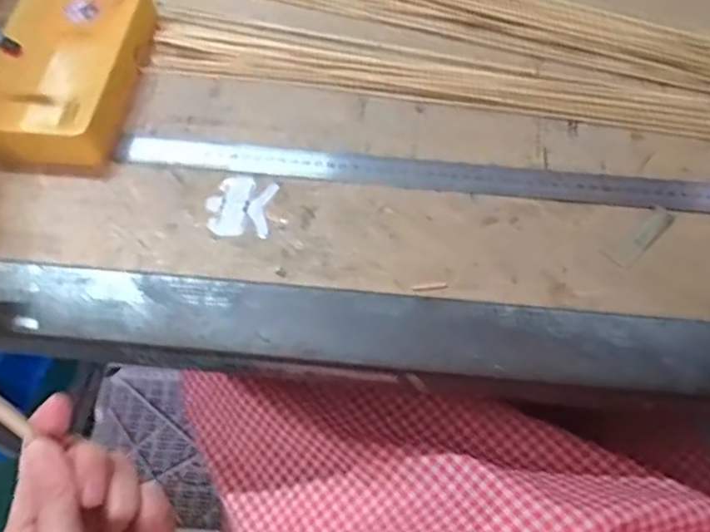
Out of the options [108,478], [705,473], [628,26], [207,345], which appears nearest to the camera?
[108,478]

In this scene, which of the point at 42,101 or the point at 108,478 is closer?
the point at 108,478

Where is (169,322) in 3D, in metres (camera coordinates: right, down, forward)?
(-0.129, 0.040, 0.452)

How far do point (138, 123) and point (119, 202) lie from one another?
0.081 m

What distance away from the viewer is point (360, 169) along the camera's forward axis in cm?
51.5

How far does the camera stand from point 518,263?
466 millimetres

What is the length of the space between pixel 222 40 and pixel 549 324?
1.269 feet

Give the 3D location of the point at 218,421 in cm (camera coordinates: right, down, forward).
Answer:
(-12.4, 14.2, 58.9)

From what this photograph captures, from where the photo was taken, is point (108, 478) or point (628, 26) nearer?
point (108, 478)

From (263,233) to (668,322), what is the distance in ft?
0.986

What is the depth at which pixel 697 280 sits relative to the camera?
45.7cm

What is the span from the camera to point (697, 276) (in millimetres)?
459

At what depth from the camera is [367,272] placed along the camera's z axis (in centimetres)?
47.0

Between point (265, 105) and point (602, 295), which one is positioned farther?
point (265, 105)

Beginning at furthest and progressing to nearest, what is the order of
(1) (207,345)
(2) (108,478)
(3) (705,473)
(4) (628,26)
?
(4) (628,26) > (3) (705,473) > (1) (207,345) > (2) (108,478)

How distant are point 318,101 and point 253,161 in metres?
0.078

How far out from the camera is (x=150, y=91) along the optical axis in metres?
0.562

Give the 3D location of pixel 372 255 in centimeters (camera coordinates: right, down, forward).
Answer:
(1.3, -0.8, 47.6)

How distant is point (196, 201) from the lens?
0.503 meters

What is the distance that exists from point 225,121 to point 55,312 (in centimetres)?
20.3

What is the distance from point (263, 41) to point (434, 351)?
334 mm

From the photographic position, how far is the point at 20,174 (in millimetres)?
527

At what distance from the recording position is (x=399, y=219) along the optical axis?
1.599 feet
